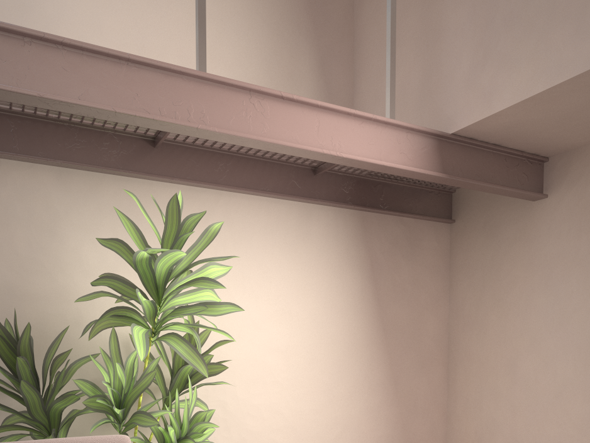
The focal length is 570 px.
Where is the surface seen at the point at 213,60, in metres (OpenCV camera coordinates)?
(-0.41, -0.79, 3.29)

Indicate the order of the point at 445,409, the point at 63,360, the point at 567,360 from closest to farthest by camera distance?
the point at 63,360 < the point at 567,360 < the point at 445,409

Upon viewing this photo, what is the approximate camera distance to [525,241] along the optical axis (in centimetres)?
319

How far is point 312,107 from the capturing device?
2544 mm

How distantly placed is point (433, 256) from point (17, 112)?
2349 mm

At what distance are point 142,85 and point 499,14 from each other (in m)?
1.52

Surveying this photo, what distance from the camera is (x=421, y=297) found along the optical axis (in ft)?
11.6

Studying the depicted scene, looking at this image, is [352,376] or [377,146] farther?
[352,376]

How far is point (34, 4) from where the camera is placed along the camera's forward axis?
292 centimetres

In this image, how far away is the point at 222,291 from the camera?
295 cm

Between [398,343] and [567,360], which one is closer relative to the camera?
[567,360]

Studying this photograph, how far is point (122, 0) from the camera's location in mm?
3120

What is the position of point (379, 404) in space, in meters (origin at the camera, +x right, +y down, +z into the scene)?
(0.51, 1.07, 3.27)

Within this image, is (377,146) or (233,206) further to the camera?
(233,206)

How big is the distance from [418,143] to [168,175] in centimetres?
119

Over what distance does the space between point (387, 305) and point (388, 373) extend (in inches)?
16.2

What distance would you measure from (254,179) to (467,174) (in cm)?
107

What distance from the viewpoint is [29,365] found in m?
2.07

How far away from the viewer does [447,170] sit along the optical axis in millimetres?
2845

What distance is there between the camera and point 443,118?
2922mm

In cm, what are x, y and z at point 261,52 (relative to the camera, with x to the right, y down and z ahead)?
(-18, -87, 343)

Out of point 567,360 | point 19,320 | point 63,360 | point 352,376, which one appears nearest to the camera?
point 63,360

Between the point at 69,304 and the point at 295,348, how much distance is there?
1163 millimetres
